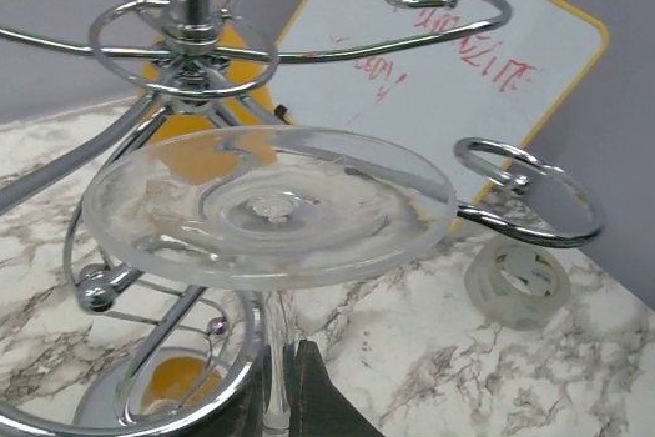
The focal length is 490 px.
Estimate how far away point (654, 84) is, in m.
0.578
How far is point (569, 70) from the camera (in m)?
0.519
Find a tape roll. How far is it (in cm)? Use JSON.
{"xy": [495, 279], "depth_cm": 53.9}
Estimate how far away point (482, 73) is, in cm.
55.6
